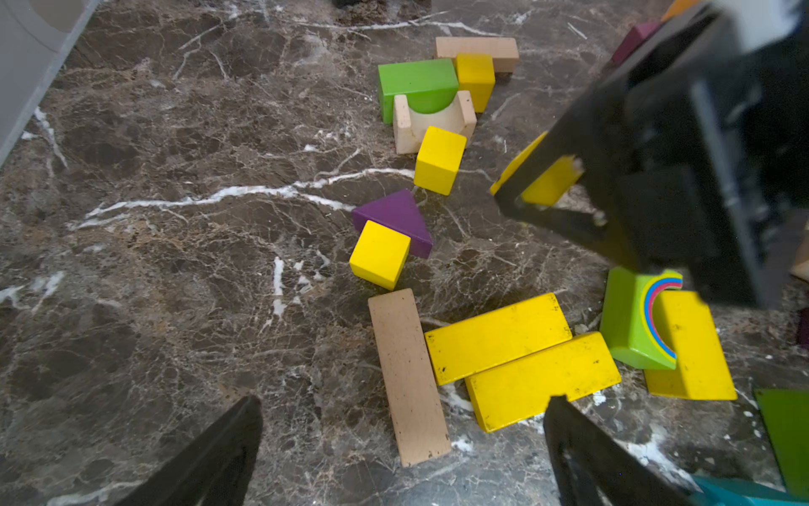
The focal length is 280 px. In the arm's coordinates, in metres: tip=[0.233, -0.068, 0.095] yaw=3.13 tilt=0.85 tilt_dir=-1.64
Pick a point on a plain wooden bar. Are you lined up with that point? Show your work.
Plain wooden bar: at (407, 376)
Going straight down, the gripper lands at: (393, 394)
Gap right in the picture ~ 0.008 m
Gap up in the picture ~ 0.009 m
Picture right, in the arm's axes = (cos(yaw), sin(yaw)) = (cos(3.13), sin(3.13)) = (-1.000, 0.012)
Picture up, in the arm's axes = (-sin(yaw), cos(yaw)) = (-0.012, -1.000)
Move = gap right * picture right + gap up * picture up = 0.008 * (-1.000, 0.012) + 0.009 * (-0.012, -1.000) = (-0.008, -0.009) m
Goal = tip + move = (0.233, -0.068) + (-0.008, -0.009) = (0.225, -0.077) m
Distance to move = sqrt((-0.008)**2 + (-0.009)**2) = 0.012 m
Lined up (within 0.02 m)? 0.012 < 0.02, so yes
